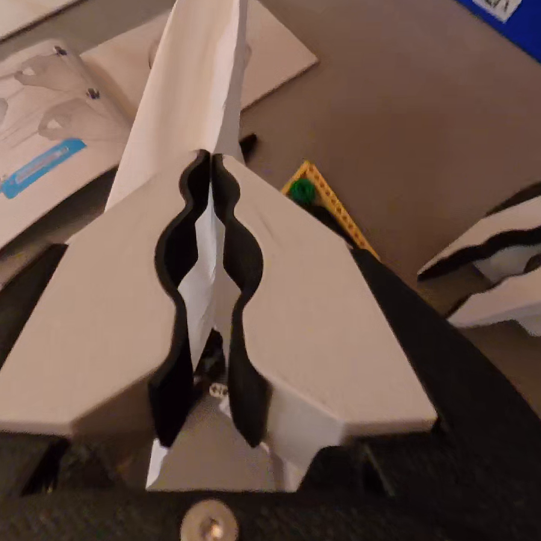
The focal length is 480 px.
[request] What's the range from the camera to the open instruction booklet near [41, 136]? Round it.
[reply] Maybe 33cm.
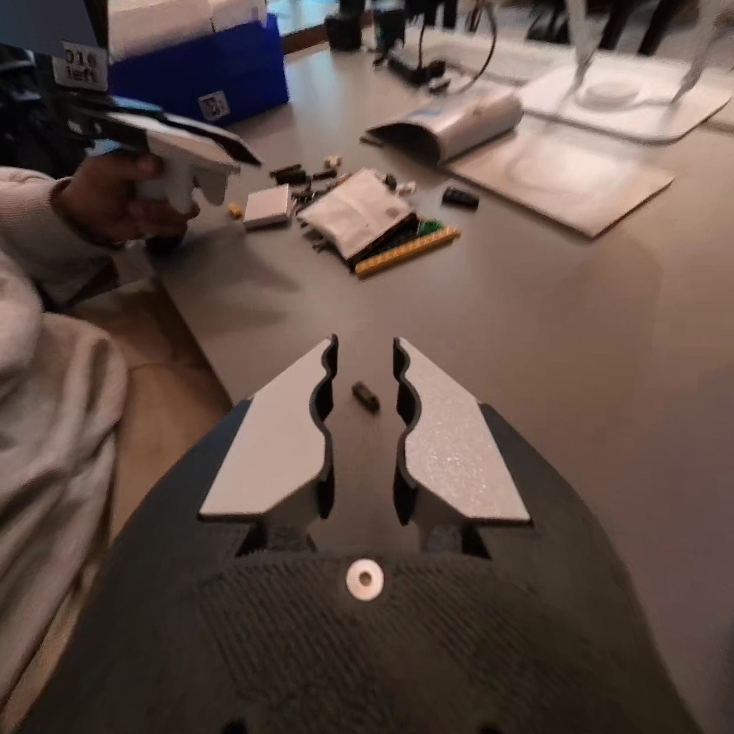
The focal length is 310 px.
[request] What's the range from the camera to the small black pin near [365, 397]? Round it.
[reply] Maybe 20cm.
